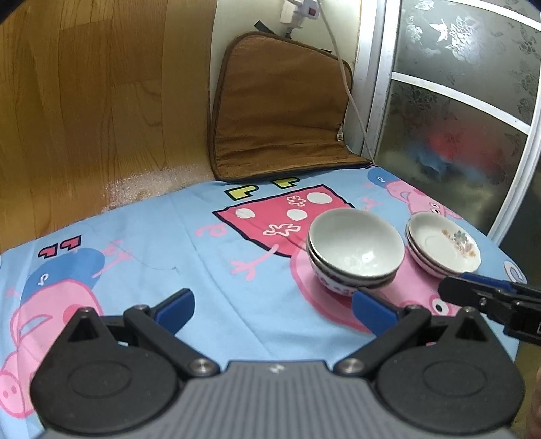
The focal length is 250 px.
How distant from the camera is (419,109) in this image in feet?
1.707

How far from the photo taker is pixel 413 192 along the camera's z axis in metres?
0.463

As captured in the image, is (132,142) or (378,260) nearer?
(378,260)

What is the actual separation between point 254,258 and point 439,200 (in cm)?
56.2

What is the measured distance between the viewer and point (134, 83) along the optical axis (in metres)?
0.306

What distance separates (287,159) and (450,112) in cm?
42.6

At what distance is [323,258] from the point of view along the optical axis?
0.208m

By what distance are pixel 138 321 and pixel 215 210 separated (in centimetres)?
28.0

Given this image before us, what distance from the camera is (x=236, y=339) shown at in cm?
19.1

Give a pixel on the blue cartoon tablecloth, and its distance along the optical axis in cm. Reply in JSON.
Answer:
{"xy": [169, 243], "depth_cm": 28.1}

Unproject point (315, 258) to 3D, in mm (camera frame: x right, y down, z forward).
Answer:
(33, 22, 214)

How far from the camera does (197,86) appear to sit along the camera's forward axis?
1.246 feet

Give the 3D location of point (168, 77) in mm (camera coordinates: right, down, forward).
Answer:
(-183, -261, 336)

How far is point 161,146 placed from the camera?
15.83 inches

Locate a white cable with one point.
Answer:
(348, 91)

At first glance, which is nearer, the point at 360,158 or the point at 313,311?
the point at 313,311

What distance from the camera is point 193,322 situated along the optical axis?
199mm

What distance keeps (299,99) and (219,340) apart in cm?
50.1

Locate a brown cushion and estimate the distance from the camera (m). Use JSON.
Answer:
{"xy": [281, 111], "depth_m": 0.491}

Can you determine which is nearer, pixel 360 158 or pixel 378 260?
pixel 378 260
